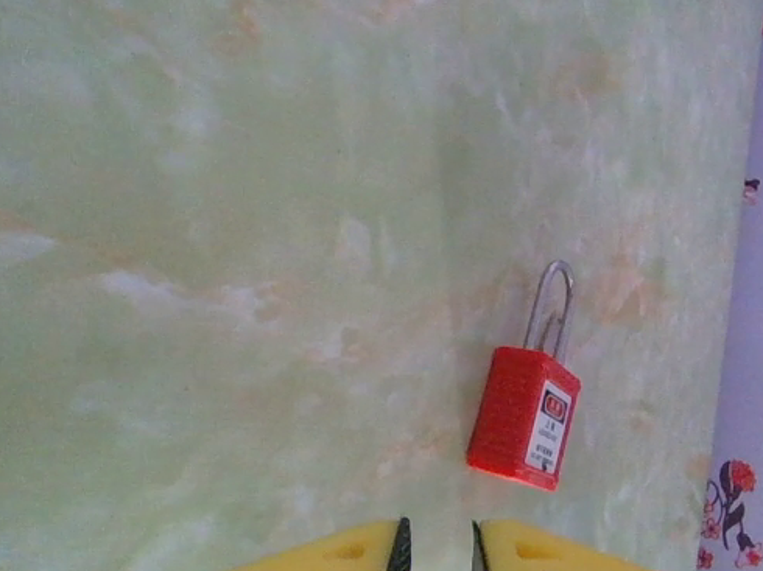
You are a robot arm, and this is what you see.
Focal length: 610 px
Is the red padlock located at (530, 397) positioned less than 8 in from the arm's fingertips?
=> Yep
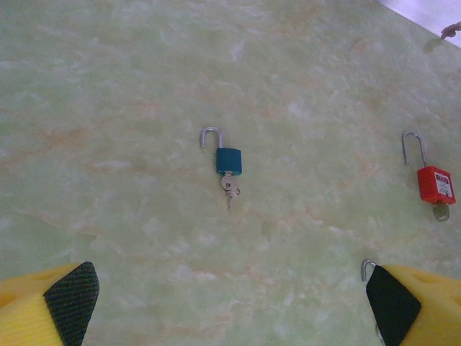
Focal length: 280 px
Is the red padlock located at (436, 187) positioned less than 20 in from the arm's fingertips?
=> Yep
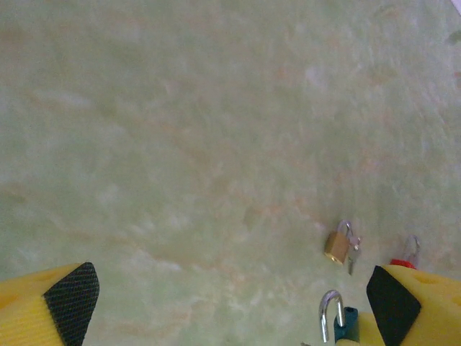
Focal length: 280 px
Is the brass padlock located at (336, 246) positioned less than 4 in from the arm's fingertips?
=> Nope
